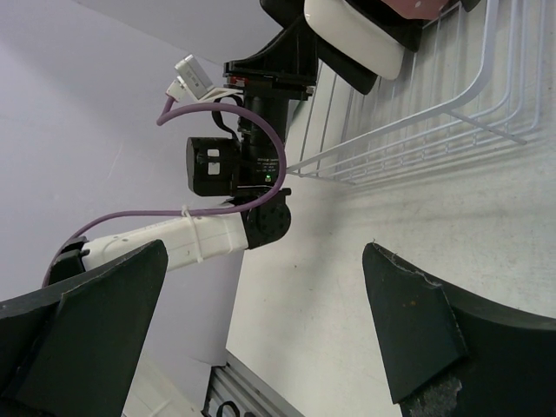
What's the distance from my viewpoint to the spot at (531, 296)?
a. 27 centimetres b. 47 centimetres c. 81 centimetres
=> a. 27 centimetres
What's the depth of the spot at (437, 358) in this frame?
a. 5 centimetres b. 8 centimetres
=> b. 8 centimetres
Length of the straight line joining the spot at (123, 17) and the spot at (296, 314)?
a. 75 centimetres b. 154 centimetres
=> a. 75 centimetres
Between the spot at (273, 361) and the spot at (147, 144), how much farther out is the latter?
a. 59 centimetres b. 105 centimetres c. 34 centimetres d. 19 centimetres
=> d. 19 centimetres
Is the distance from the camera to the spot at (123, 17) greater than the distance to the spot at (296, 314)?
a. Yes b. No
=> a. Yes
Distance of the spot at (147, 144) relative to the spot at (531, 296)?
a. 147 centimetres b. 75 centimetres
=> b. 75 centimetres
